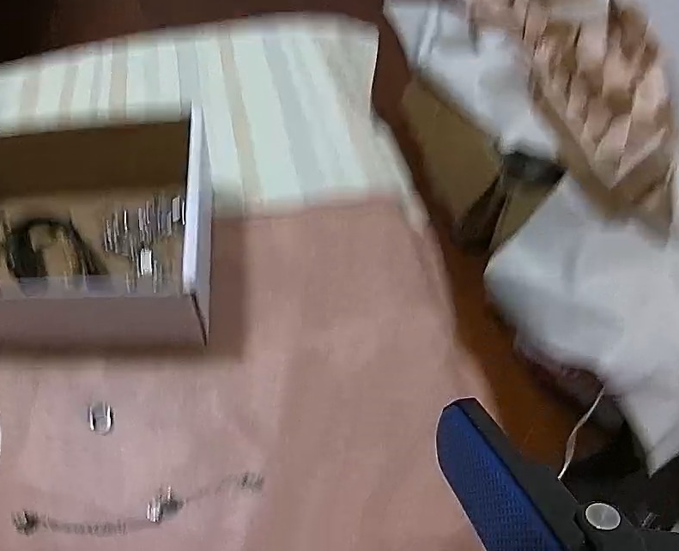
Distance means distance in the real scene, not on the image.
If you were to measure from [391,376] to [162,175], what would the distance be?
19.8 cm

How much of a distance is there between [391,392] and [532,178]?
54.9cm

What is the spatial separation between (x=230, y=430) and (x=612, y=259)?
60.8 cm

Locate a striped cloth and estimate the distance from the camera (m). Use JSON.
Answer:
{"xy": [64, 87], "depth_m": 0.395}

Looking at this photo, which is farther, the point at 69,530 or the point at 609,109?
the point at 609,109

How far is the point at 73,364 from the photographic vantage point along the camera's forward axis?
281 mm

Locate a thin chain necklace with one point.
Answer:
[164, 507]

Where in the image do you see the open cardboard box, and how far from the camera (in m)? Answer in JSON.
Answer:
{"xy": [64, 311], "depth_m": 0.249}

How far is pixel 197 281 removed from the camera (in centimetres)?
25.6

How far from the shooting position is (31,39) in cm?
111.9

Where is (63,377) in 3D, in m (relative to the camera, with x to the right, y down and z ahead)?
(-0.159, 0.062, 0.276)

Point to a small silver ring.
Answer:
(100, 415)

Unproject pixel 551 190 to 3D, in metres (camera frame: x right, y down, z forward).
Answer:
(0.314, -0.116, 0.723)

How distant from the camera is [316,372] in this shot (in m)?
0.298

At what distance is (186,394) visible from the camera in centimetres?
28.2

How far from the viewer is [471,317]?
2.713 feet

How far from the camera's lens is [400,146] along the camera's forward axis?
3.324 feet

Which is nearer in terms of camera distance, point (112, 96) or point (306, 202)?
point (306, 202)

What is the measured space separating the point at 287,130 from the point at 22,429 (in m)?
0.279

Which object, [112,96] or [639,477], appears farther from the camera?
[639,477]

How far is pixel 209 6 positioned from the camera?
121.1 centimetres
